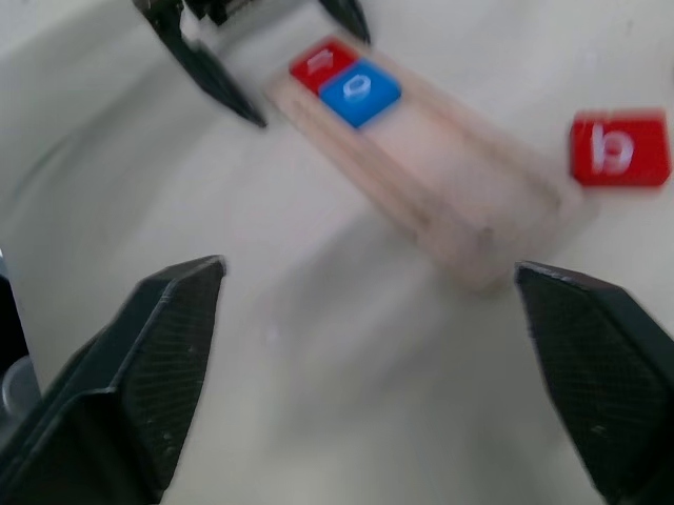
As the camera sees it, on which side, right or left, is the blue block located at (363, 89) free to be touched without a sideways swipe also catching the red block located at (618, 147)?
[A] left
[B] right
A
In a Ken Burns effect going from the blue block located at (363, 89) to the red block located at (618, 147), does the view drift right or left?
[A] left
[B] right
B
